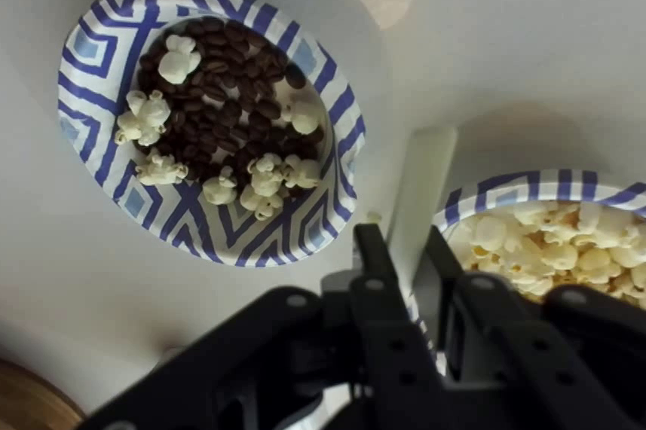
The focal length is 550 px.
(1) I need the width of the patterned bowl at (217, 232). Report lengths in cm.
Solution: 14.8 centimetres
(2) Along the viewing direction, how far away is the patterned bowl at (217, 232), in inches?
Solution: About 12.0 inches from the camera.
